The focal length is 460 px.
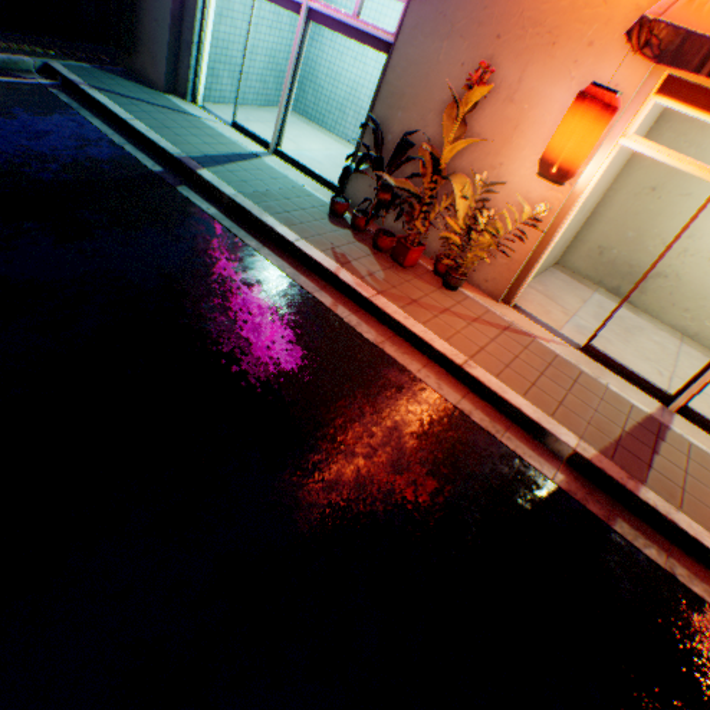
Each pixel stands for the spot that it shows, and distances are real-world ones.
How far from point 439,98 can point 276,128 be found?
10.7ft

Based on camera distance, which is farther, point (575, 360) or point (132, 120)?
point (132, 120)

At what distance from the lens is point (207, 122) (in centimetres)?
864

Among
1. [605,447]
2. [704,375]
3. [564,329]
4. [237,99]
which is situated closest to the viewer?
[605,447]

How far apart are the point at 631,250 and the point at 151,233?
7892 millimetres

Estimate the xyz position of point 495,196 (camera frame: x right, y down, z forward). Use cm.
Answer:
(189, -217, 634)

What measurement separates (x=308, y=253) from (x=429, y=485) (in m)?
3.38

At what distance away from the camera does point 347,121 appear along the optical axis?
34.9 feet

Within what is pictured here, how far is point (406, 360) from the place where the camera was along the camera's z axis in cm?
534

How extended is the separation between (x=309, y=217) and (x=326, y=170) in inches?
96.9

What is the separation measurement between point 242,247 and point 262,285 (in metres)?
0.85

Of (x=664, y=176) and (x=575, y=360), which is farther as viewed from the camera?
(x=664, y=176)

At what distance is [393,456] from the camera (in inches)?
165

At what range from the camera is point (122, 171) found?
6445mm

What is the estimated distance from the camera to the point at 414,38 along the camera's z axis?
20.3 feet

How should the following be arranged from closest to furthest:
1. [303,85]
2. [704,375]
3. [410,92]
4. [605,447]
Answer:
1. [605,447]
2. [704,375]
3. [410,92]
4. [303,85]

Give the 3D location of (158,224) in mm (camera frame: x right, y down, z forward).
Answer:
(-2545, -1680, 5704)

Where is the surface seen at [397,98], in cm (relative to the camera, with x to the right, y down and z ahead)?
(60, -376, 663)

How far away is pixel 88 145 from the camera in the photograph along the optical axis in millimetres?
6693

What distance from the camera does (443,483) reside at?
4.16 meters

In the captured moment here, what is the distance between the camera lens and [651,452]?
529 centimetres

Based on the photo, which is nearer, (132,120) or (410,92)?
(410,92)

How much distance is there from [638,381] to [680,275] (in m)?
3.02
